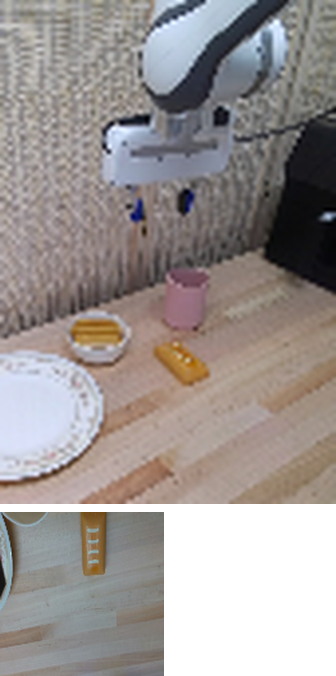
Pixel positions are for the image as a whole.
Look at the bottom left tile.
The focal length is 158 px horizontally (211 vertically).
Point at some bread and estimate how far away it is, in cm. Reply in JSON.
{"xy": [91, 544], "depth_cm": 30.3}
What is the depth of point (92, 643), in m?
0.420
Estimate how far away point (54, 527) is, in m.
0.315
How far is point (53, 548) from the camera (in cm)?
33.0
